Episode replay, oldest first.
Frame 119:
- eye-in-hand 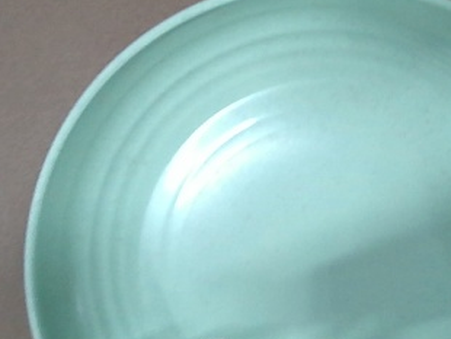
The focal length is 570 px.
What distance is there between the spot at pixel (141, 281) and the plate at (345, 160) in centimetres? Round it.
9 cm.
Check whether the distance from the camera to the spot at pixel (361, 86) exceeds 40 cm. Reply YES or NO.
NO.
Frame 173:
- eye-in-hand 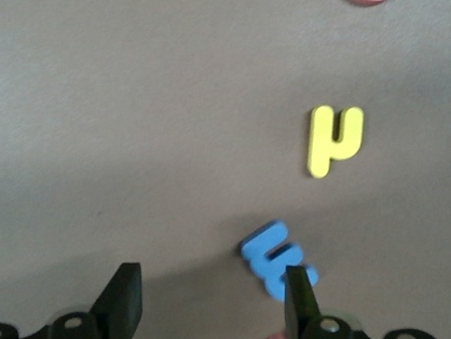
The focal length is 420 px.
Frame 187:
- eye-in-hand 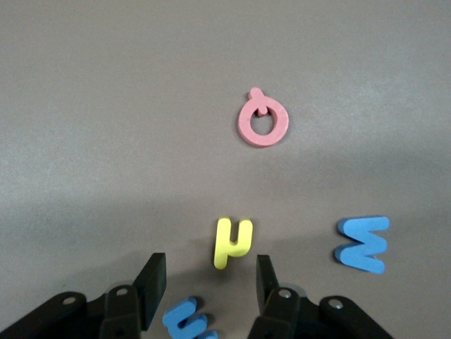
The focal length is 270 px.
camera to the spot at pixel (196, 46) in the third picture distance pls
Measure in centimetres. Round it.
18 cm.
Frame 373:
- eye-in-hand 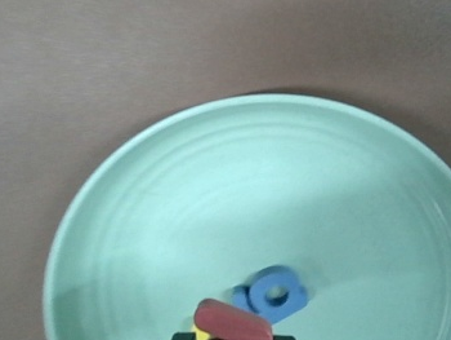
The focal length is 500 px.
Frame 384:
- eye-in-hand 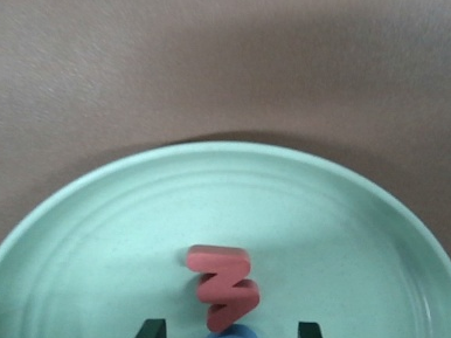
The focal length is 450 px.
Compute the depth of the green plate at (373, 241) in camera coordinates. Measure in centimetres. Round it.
18 cm.
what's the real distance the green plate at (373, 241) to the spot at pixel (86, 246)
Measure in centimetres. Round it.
11 cm.
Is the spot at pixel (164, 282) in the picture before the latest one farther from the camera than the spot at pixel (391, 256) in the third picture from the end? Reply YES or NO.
YES.
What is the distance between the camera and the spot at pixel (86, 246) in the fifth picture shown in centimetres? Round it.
18 cm.
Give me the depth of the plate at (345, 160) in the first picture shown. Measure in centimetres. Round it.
19 cm.
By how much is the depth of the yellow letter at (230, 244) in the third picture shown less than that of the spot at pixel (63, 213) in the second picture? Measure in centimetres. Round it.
3 cm.
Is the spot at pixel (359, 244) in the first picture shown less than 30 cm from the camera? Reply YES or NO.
YES.
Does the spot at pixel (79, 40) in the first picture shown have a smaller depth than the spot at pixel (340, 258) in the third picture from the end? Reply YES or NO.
NO.
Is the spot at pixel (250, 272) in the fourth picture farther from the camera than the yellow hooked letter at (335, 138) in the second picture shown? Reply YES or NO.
YES.
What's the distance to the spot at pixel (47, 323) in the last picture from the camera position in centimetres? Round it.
19 cm.
